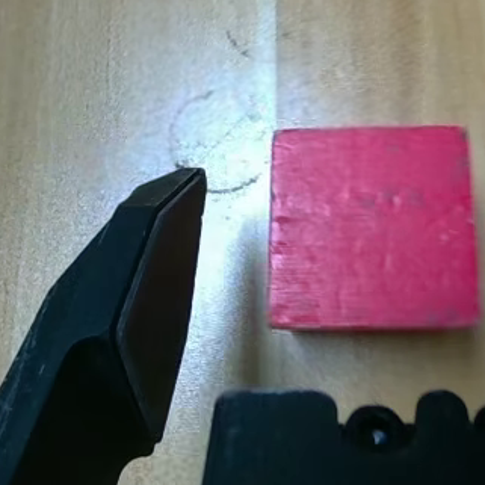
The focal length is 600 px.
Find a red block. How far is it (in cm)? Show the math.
Pixel: (372, 215)
Opposite edges: (271, 228), (473, 228)
Apparent size = 473 − 271 = 202 px
Real size ≈ 3.9 cm
Distance from the camera = focal length × real size ÷ apparent size = 600 × 3.9 ÷ 202 = 11.6 cm
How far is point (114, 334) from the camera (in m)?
0.079
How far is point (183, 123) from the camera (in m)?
0.168
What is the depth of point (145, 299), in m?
0.089
